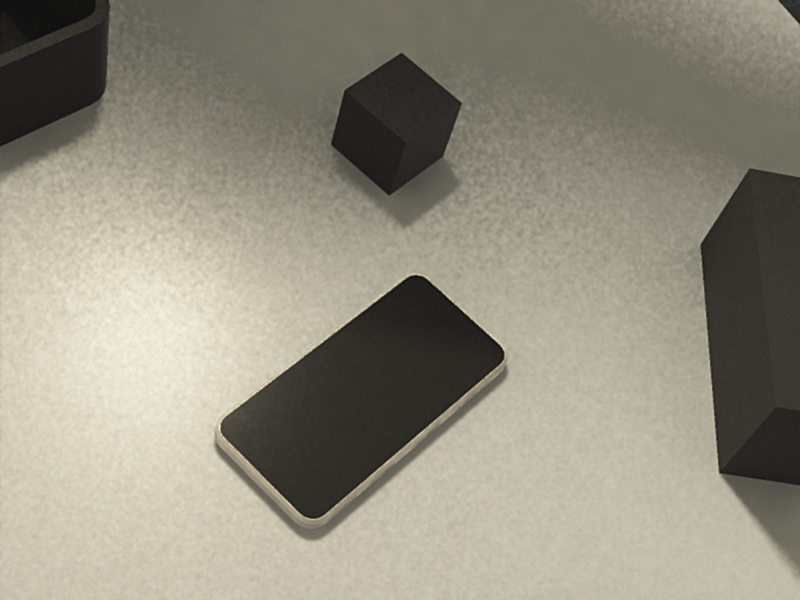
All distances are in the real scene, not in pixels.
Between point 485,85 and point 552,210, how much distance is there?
94 mm

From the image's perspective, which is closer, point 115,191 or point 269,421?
point 269,421

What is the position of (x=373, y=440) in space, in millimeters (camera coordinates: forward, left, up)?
(671, 13, -67)

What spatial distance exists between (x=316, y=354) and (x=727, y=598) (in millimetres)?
230

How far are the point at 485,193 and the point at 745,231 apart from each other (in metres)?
0.144

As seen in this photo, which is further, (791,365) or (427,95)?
(427,95)

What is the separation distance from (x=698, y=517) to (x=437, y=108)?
0.824 ft

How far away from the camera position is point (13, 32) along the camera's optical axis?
2.535 feet

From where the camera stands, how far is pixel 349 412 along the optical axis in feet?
2.221

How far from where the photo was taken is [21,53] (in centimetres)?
69.2

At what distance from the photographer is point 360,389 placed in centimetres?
68.5

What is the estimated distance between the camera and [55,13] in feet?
2.520

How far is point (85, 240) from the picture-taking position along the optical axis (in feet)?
2.332

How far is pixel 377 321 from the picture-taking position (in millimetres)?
709

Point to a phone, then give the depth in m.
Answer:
(360, 400), 0.682 m

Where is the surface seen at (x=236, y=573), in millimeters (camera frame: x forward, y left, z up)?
(629, 73, -123)

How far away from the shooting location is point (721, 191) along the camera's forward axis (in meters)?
0.819

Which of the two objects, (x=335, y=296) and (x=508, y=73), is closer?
(x=335, y=296)
